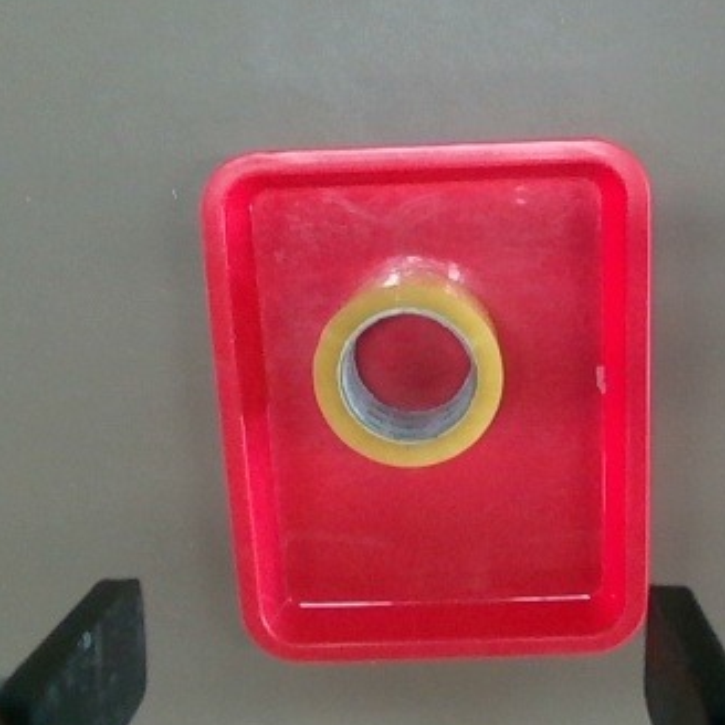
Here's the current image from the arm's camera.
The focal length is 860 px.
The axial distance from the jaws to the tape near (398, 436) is 35.6 centimetres.
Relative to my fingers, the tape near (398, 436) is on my left.
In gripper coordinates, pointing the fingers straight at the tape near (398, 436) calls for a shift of 2.4 centimetres left and 6.8 centimetres down.
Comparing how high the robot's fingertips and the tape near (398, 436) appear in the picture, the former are lower.
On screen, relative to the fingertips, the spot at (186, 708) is lower.
